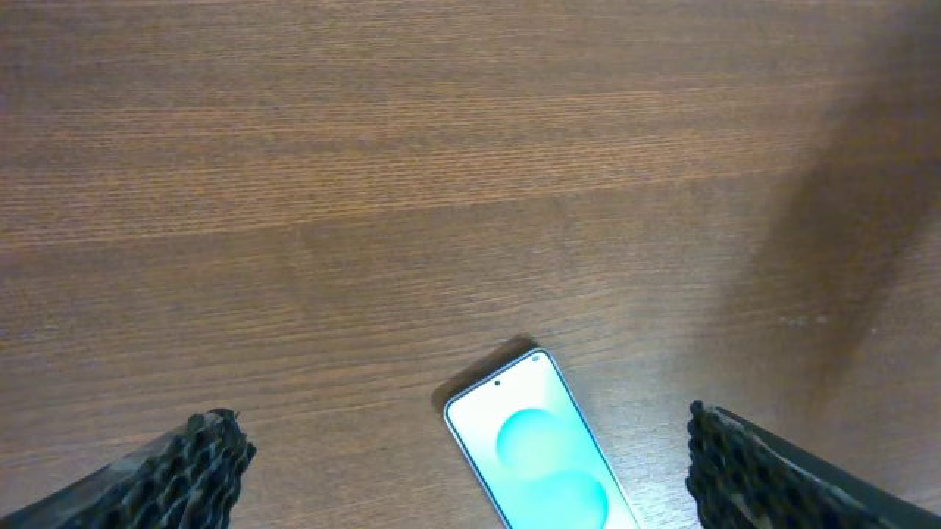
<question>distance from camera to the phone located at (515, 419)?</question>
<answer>Close to 0.271 metres.</answer>
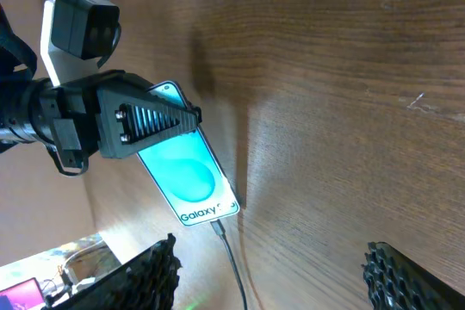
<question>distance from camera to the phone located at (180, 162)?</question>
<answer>Close to 0.276 metres.</answer>
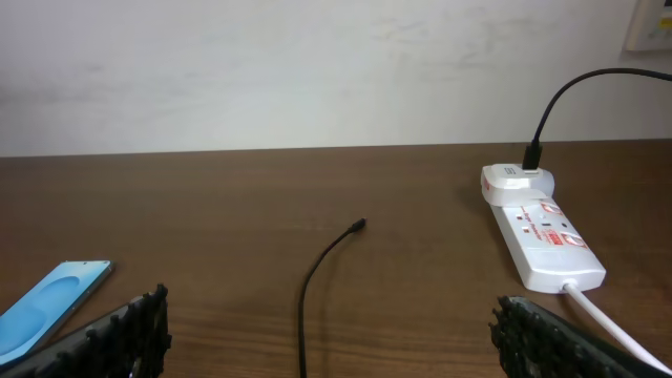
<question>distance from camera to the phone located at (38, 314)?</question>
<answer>Close to 0.330 metres.</answer>
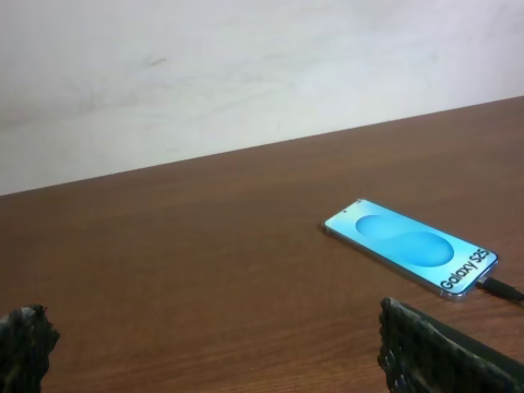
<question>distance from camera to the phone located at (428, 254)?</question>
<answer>Close to 0.322 metres.</answer>
